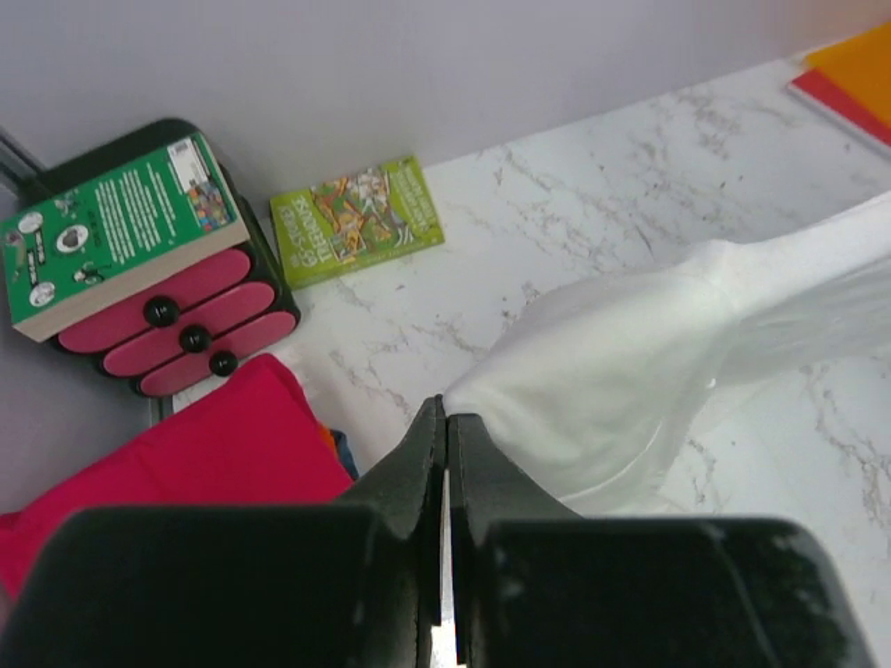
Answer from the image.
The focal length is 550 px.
[request] What's the biggest dimension of the green book at column 372, row 216, in mm? Tell me briefly.
[reply] Somewhere around 196 mm.
